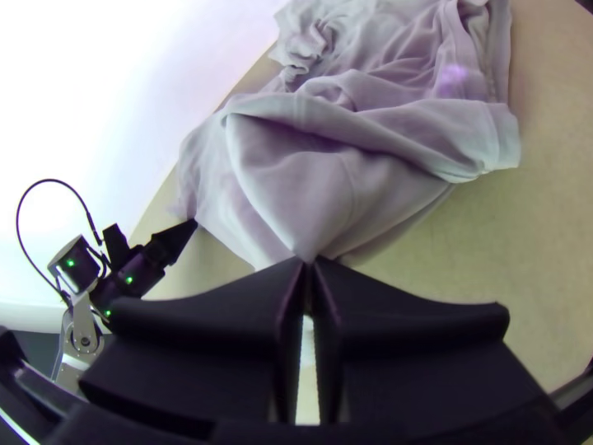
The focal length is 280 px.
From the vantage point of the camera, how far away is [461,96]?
0.557 ft

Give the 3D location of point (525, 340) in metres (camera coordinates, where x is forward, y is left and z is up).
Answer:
(0.150, -0.173, -0.099)

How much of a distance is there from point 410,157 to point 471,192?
102mm

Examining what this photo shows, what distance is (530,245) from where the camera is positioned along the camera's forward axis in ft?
0.516

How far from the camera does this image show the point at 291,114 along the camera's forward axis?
121mm

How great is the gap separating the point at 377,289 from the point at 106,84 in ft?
1.517

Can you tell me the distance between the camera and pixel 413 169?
0.438 feet

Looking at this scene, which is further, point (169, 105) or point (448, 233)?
point (169, 105)

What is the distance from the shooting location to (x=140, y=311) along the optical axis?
0.129ft

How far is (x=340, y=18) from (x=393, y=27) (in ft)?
0.274

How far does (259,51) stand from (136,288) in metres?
0.399

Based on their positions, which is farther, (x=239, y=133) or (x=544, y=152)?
(x=544, y=152)

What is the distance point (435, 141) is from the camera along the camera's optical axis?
0.425 ft

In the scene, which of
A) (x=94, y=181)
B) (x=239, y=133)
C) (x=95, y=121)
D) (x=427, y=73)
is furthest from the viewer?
(x=94, y=181)

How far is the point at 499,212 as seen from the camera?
6.91 inches

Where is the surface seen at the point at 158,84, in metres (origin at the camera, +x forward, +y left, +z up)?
(0.369, 0.221, 0.210)

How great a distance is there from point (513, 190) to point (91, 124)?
57.0 cm

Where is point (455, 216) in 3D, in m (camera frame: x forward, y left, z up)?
(0.200, -0.125, 0.002)

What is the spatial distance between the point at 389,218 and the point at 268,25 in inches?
14.80

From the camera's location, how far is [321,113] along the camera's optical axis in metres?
0.120

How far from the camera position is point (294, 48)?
12.08 inches

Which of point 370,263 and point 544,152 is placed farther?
point 370,263

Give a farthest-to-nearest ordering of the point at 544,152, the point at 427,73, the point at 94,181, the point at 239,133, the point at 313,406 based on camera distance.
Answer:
the point at 94,181
the point at 313,406
the point at 427,73
the point at 544,152
the point at 239,133
